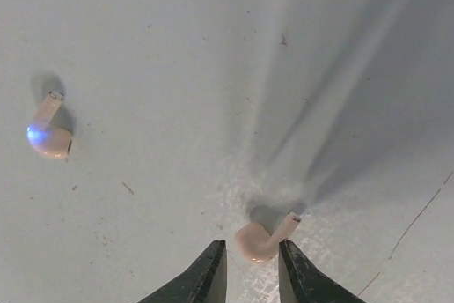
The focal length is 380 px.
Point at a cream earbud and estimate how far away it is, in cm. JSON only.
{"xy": [49, 139], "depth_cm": 16.9}
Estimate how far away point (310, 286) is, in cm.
9.5
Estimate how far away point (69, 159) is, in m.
0.188
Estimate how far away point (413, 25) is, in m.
0.101
